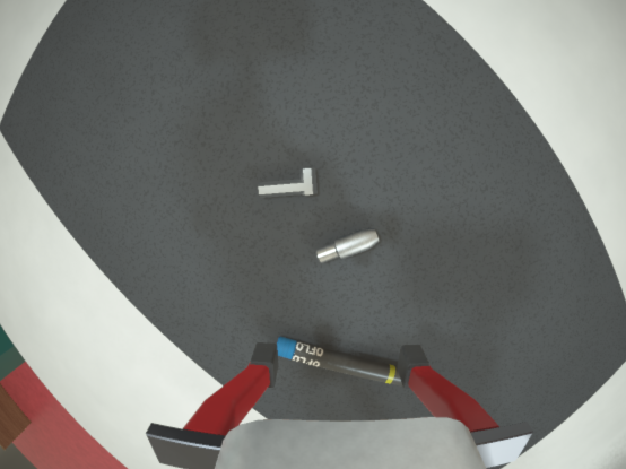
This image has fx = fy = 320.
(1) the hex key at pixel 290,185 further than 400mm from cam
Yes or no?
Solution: No
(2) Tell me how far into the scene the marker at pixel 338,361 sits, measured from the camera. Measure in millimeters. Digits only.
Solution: 210
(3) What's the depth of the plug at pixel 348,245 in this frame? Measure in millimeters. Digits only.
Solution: 191
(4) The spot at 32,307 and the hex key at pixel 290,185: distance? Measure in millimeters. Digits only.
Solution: 312
